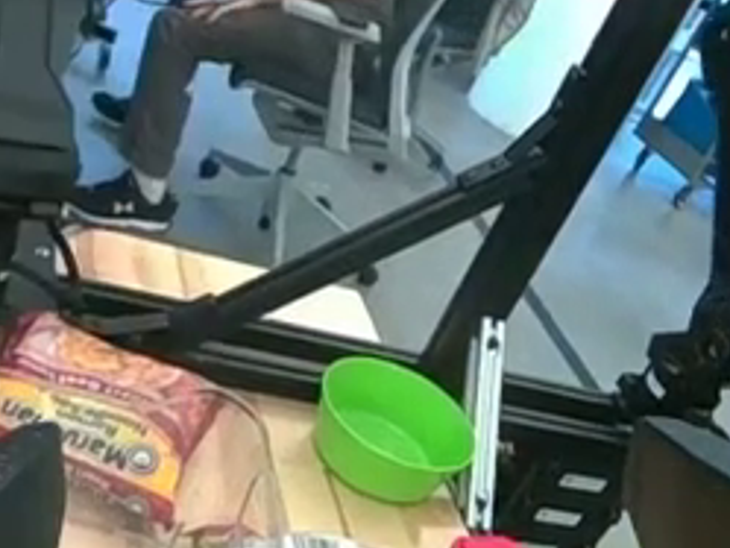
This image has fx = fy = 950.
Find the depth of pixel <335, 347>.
Looks like 76.4 cm.
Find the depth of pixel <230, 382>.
Looks like 69.8 cm.
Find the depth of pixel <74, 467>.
Looks like 52.9 cm.
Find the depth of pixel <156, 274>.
Looks like 76.8 cm.
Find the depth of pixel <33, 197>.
Looks like 56.9 cm.
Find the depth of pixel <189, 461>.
Looks like 57.4 cm.
